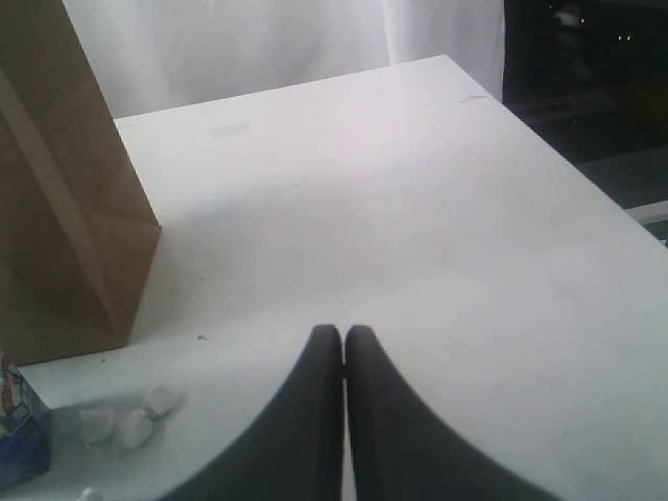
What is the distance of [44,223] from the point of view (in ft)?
0.989

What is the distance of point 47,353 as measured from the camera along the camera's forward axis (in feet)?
1.179

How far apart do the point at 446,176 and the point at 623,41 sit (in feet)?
5.753

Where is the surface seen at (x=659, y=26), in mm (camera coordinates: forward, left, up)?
(1809, -1141, 707)

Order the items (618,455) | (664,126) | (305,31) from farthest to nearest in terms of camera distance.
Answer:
(664,126), (305,31), (618,455)

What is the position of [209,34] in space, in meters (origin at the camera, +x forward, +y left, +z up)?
(0.726, 0.173, 0.272)

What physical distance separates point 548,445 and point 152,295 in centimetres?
28.9

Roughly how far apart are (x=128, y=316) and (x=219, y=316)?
0.220 feet

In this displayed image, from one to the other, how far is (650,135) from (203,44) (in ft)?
5.014

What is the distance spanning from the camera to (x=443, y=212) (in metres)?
0.429

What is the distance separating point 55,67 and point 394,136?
12.89 inches

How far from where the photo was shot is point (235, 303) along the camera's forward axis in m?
0.380

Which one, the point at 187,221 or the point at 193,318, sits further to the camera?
the point at 187,221

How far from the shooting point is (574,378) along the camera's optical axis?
0.290 m

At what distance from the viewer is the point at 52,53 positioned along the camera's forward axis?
1.038 ft

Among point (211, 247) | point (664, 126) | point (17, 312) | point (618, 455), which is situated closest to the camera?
point (618, 455)

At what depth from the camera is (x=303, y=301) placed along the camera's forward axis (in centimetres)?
37.1

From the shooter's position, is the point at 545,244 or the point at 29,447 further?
the point at 545,244

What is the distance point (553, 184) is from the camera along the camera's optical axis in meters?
0.439

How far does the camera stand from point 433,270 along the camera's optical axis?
37.5 centimetres

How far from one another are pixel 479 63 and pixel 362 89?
23.7cm

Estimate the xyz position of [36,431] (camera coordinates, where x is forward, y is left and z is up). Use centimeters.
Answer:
(29.6, 16.9, -11.6)
